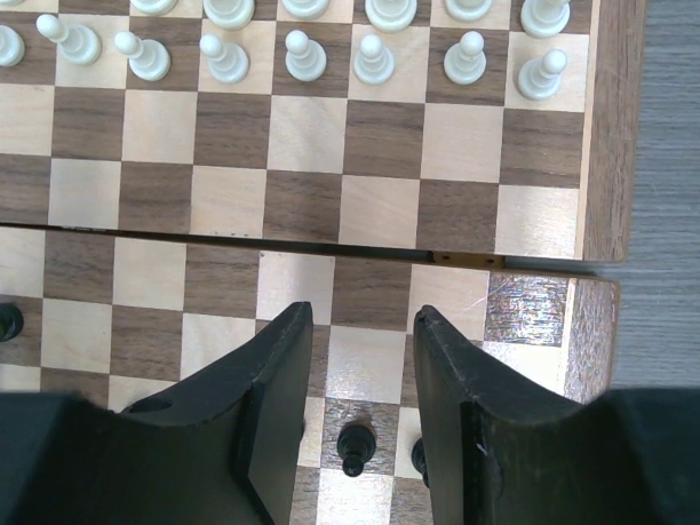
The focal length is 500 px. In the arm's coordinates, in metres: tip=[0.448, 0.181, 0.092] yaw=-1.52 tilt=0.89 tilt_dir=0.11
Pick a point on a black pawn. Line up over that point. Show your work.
Black pawn: at (356, 438)
Where the gripper would land: (369, 303)
Offset right in the picture ~ -0.006 m
Offset up in the picture ~ -0.053 m
Picture right, in the arm's axes = (cos(yaw), sin(yaw)) = (cos(-1.52), sin(-1.52)) = (0.051, -0.999)
Picture up, in the arm's axes = (-sin(yaw), cos(yaw)) = (0.999, 0.051)
Move = offset right * picture right + offset up * picture up = -0.006 * (0.051, -0.999) + (-0.053) * (0.999, 0.051) = (-0.053, 0.003) m
New position = tip + move = (0.448, 0.181) + (-0.053, 0.003) = (0.395, 0.184) m
Length of the move = sqrt((-0.053)**2 + 0.003**2) = 0.053 m
Lined up to begin with (within 0.02 m)? 0.053 >= 0.02, so no
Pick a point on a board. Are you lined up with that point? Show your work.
Board: at (423, 164)
Where the gripper would land: (369, 303)
Offset right in the picture ~ 0.021 m
Offset up in the picture ~ 0.055 m
Picture right, in the arm's axes = (cos(yaw), sin(yaw)) = (cos(-1.52), sin(-1.52)) = (0.051, -0.999)
Picture up, in the arm's axes = (-sin(yaw), cos(yaw)) = (0.999, 0.051)
Move = offset right * picture right + offset up * picture up = 0.021 * (0.051, -0.999) + 0.055 * (0.999, 0.051) = (0.056, -0.018) m
New position = tip + move = (0.448, 0.181) + (0.056, -0.018) = (0.504, 0.163) m
Length of the move = sqrt(0.056**2 + (-0.018)**2) = 0.059 m
Lined up (within 0.02 m)? 0.059 >= 0.02, so no
